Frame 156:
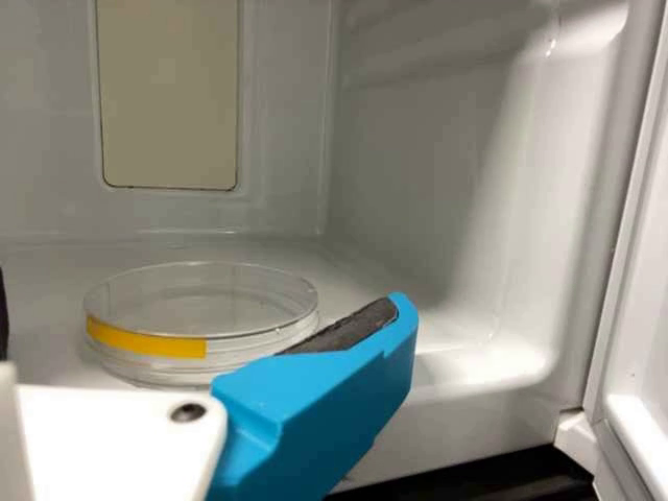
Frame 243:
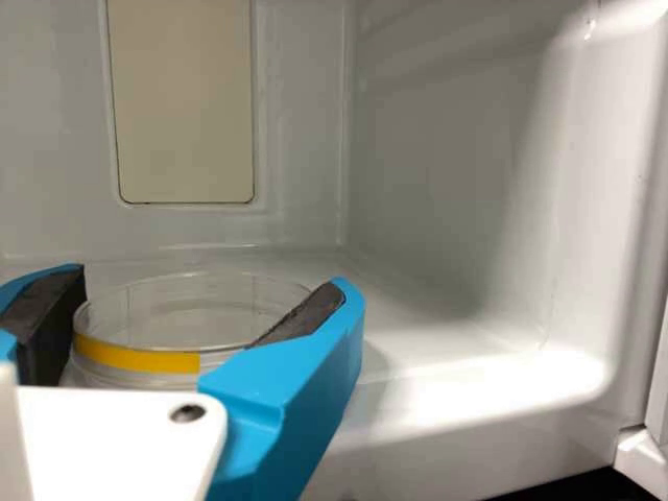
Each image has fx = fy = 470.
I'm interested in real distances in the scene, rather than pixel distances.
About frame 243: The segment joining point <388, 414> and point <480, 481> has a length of 3.9 cm.
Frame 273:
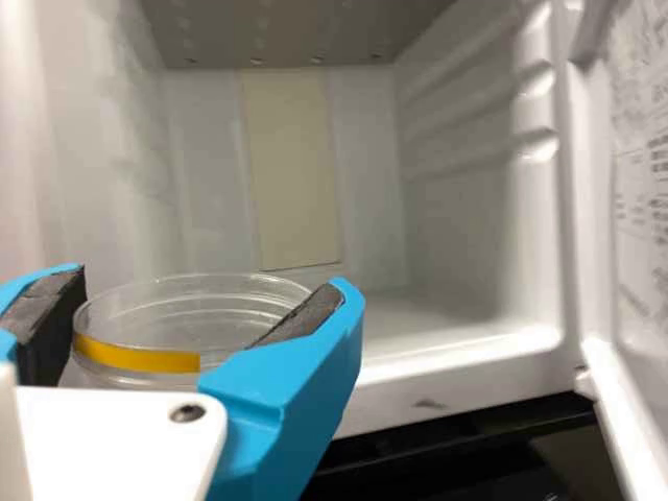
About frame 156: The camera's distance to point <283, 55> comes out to 35.7 cm.
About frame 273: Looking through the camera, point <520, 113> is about 32.7 cm away.
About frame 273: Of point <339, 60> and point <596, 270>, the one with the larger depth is point <339, 60>.
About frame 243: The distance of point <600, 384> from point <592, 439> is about 2.0 cm.
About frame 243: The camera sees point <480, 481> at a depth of 15.0 cm.
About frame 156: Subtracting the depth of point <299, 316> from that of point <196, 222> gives 20.5 cm.
